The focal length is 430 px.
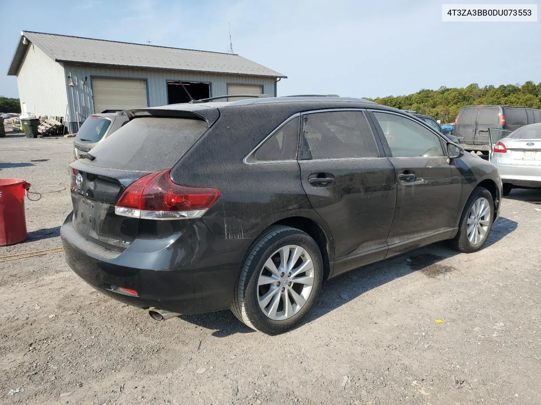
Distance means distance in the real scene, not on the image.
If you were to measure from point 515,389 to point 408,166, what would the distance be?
2.12 metres

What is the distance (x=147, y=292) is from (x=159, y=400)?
657mm

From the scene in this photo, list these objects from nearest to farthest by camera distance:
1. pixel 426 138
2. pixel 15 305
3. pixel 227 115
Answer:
pixel 227 115 < pixel 15 305 < pixel 426 138

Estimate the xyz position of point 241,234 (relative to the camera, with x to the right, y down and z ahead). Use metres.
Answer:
(-0.20, 0.22, 2.97)

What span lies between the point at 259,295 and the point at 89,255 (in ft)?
4.06

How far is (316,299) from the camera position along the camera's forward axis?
362 centimetres

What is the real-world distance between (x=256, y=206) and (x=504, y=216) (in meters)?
5.65

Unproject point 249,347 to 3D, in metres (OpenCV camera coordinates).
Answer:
(-0.15, 1.06, 3.16)

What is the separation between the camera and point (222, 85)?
27.9 metres

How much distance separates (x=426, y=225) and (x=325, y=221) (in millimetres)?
1509

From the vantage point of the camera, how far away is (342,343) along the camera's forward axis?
10.5 feet

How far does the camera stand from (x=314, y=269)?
3445 mm

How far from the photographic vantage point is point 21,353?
305 cm

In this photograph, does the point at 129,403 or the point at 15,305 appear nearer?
the point at 129,403

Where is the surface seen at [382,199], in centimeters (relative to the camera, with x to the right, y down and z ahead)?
(101, -3, 389)

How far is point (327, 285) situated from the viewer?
428 cm

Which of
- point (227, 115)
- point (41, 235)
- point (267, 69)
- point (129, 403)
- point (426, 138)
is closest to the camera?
point (129, 403)

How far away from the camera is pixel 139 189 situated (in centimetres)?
279

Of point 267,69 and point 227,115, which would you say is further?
point 267,69

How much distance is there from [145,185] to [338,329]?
1852 millimetres

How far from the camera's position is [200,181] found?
9.34ft

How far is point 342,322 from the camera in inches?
138

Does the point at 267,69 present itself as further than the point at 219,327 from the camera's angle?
Yes
